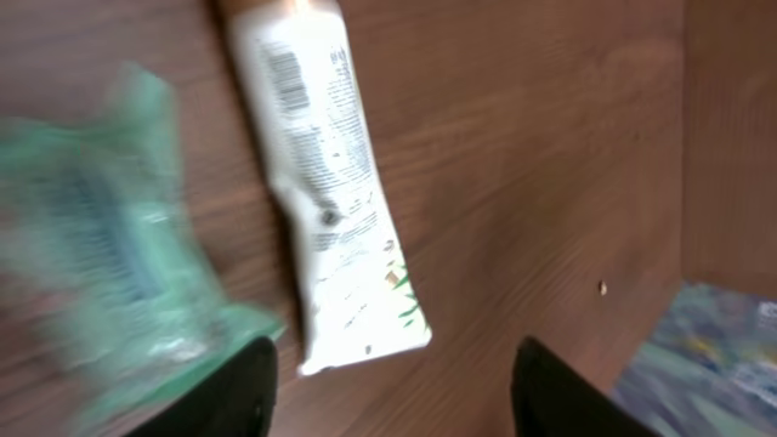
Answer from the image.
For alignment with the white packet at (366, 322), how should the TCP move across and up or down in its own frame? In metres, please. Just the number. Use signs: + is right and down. [-0.012, 0.070]
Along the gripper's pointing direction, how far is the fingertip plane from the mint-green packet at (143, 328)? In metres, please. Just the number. 0.030
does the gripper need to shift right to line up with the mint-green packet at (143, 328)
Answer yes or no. no
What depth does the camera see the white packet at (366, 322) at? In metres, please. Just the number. 0.211
